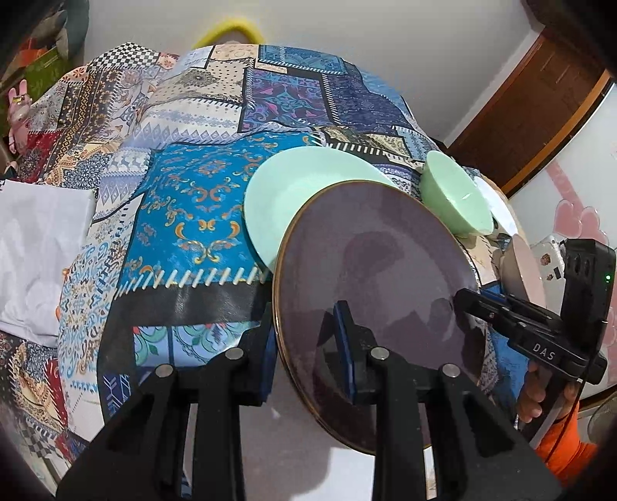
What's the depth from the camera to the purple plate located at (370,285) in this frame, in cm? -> 14.7 centimetres.
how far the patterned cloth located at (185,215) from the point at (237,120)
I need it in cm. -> 27.4 centimetres.
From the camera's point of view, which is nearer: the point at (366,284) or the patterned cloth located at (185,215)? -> The point at (366,284).
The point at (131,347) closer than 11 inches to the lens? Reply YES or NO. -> YES.
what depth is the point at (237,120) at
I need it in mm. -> 362 millimetres.
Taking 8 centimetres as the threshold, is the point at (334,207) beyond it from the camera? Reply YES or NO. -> YES.
